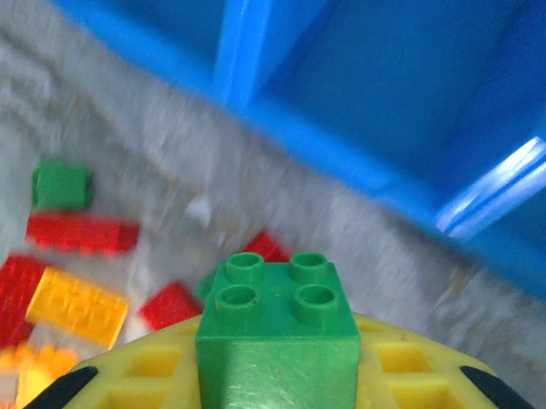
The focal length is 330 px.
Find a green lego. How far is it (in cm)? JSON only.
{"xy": [61, 183], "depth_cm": 23.6}
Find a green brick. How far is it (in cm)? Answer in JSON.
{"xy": [277, 340], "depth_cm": 6.3}
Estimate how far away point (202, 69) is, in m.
0.207
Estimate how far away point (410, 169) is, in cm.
25.1
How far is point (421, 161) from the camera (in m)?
0.252
